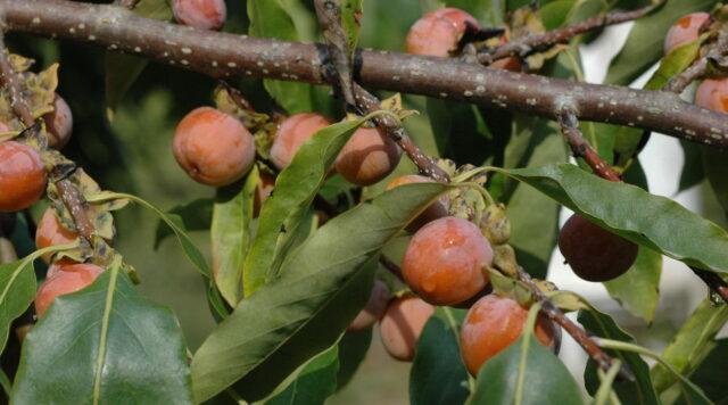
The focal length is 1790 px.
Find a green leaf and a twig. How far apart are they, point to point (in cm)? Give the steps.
Green leaf: at (292, 203), depth ≈ 67.2 cm
Twig: at (573, 329), depth ≈ 61.9 cm
Gap across the image ≈ 10.8 cm
Depth gap = 67.2 - 61.9 = 5.3 cm
Straight-line distance = √(gap across the image² + depth gap²) = √(10.8² + 5.3²) = 12.0 cm
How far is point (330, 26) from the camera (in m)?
0.702
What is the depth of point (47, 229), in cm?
70.1
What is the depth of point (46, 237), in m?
0.701
